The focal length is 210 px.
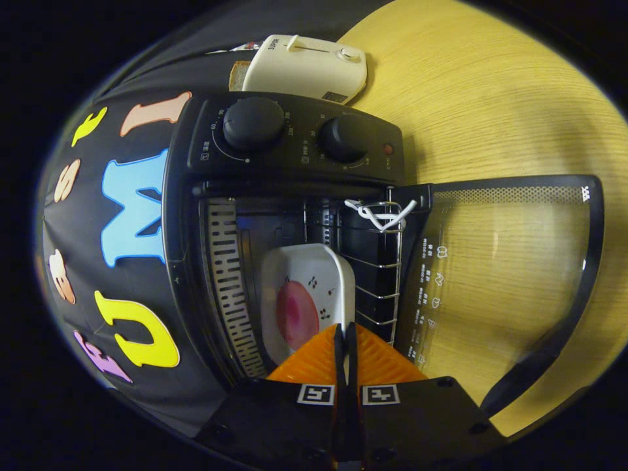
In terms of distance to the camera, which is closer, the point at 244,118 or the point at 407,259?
the point at 244,118

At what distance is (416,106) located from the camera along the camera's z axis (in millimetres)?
148

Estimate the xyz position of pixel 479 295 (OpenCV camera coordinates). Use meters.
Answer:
(0.107, 0.046, 0.102)

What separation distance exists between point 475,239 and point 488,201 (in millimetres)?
31

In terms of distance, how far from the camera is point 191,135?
0.095 meters

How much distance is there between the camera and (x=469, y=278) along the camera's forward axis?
4.36 inches

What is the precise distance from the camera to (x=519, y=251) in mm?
78

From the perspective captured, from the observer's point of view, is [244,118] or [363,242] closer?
[244,118]

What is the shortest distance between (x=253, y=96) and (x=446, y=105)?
153 millimetres

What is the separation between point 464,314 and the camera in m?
0.110

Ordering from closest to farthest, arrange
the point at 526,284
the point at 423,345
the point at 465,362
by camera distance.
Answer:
the point at 526,284
the point at 465,362
the point at 423,345

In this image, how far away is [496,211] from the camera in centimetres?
9.3

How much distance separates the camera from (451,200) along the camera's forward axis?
0.403 feet

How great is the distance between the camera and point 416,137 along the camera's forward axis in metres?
0.153

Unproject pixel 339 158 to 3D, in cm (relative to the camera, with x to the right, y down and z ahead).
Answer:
(1.5, -5.7, 12.7)

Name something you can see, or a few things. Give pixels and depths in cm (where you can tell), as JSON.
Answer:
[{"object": "heating-element grille", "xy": [227, 280]}, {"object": "white wire clip", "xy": [379, 220]}, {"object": "bread slice", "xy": [239, 76]}, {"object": "white dish", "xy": [313, 275]}, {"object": "black toaster oven", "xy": [293, 140], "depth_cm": 11.8}, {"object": "cream pop-up toaster", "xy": [306, 69]}]

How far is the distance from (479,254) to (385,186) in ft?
0.289

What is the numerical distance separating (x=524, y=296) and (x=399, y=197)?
0.115m
